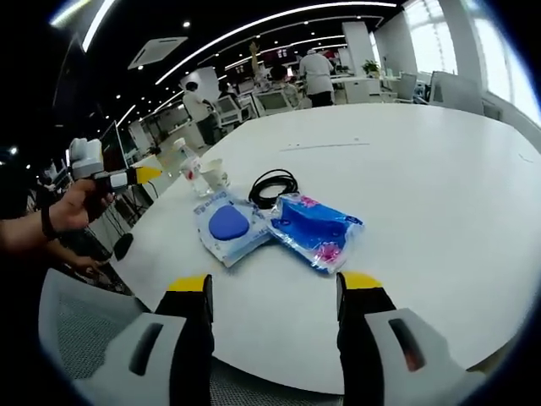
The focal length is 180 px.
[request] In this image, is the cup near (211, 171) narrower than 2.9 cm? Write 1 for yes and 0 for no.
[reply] 0
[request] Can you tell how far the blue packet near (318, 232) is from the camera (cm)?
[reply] Approximately 25.3 cm.
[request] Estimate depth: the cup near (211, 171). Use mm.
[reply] Approximately 413 mm.
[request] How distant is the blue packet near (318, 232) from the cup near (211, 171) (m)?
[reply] Approximately 0.293 m.
